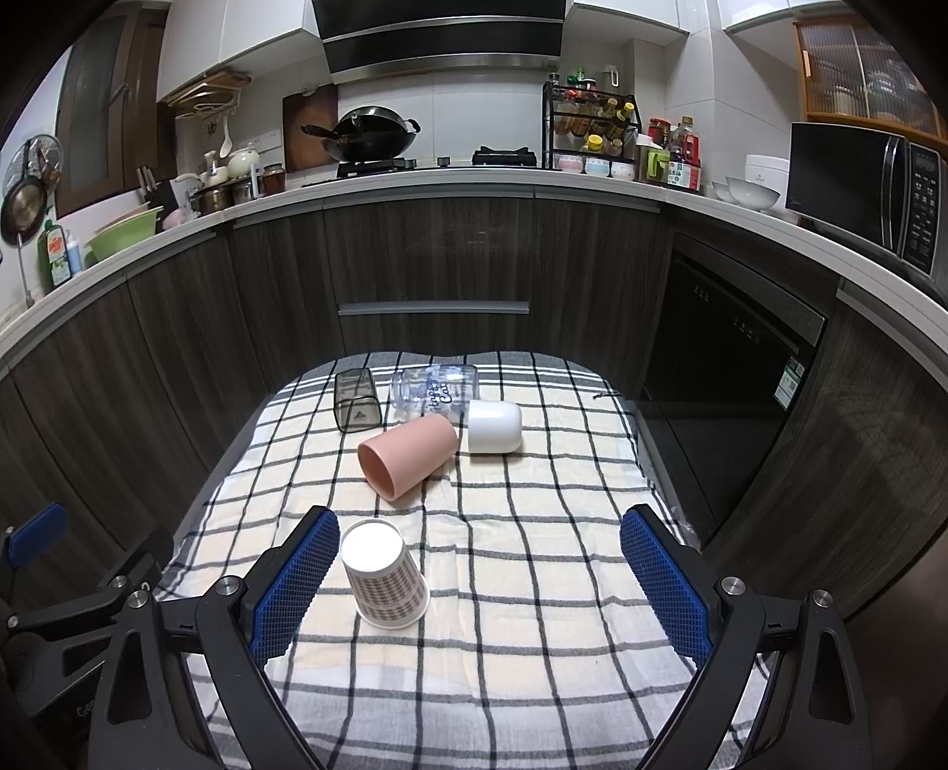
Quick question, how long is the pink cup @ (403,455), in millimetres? 120 mm.
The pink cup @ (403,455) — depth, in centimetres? 37.6 cm.
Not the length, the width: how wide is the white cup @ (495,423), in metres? 0.063 m.
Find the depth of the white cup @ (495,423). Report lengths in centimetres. 42.6 cm.
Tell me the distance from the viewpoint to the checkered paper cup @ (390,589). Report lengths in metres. 0.246 m.
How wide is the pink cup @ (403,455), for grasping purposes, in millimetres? 64 mm.
